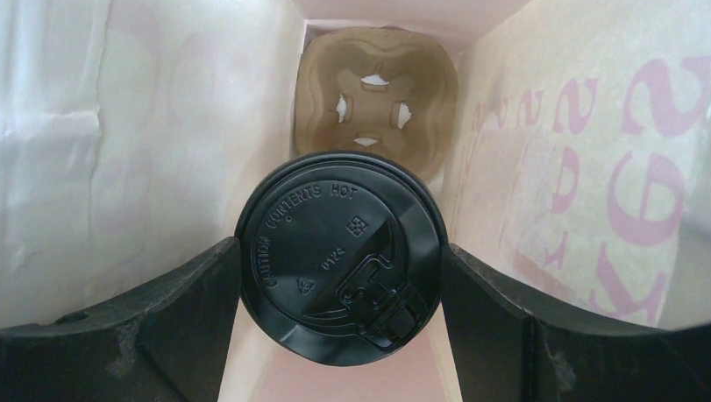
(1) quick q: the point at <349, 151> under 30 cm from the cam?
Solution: yes
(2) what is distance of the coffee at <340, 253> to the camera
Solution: 13.7 cm
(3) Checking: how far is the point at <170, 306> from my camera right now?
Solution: 8.5 cm
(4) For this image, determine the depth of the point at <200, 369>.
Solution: 10.2 cm
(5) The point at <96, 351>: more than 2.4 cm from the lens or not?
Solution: yes
